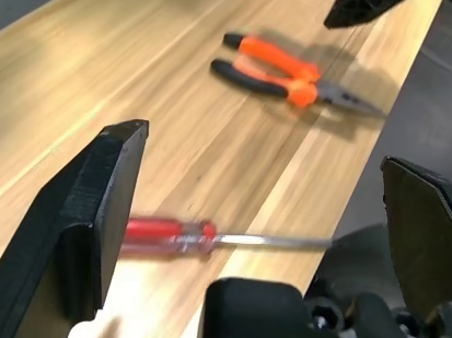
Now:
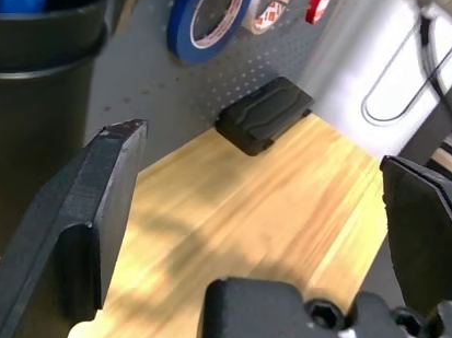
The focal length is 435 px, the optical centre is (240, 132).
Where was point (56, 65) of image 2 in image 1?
out of view
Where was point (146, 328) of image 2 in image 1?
hidden
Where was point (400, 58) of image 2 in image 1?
out of view
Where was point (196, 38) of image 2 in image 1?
out of view
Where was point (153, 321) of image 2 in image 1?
hidden
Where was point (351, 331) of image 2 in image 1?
on the gripper
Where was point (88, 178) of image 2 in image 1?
on the gripper
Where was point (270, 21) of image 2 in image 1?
out of view
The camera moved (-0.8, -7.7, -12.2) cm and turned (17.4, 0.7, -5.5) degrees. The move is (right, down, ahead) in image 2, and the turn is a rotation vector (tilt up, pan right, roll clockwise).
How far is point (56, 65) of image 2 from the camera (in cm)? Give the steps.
Match in image 1: out of view, so can't triangulate
Depth ≈ 14.5 cm
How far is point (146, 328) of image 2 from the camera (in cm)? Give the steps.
Match in image 1: hidden, so can't triangulate
Depth ≈ 39.1 cm
